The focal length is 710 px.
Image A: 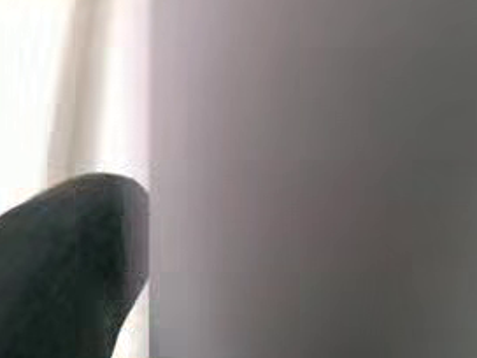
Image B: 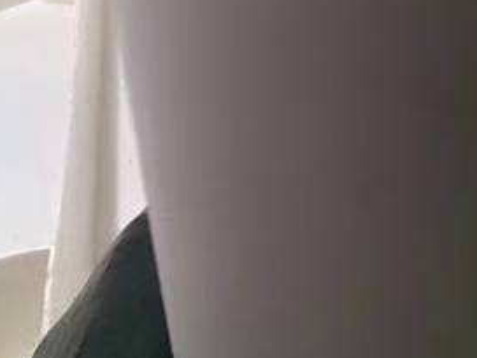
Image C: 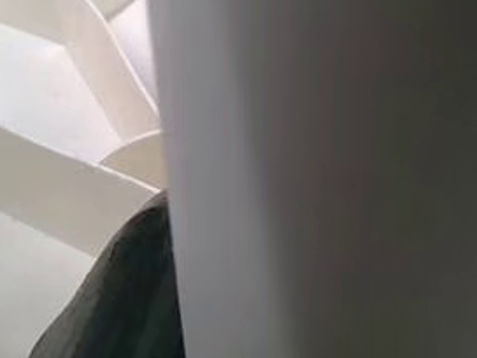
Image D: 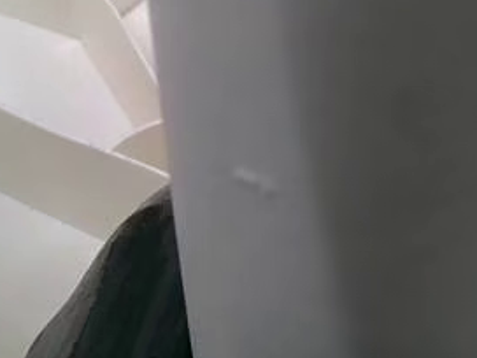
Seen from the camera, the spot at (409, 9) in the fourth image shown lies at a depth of 2 in.
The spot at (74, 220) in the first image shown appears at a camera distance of 3 in.
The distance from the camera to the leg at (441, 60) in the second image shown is 2 in.
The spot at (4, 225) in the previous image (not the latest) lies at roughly 6 in from the camera.
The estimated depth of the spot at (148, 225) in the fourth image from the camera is 3 in.
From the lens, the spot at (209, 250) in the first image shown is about 3 in away.
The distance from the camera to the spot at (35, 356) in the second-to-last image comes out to 3 in.
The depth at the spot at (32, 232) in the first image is 3 in.
